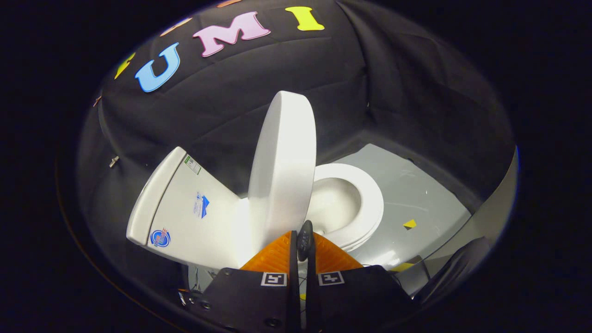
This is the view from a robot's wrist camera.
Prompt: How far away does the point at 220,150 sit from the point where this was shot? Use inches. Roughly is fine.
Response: 31 inches.

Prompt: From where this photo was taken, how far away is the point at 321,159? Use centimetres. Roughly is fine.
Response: 108 centimetres.

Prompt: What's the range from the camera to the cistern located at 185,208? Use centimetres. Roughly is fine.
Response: 28 centimetres.

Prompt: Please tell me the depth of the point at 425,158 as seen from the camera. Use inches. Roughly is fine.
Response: 28 inches.

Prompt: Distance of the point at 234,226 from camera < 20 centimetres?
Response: No.

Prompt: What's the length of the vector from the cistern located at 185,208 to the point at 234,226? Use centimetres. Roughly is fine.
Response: 19 centimetres.

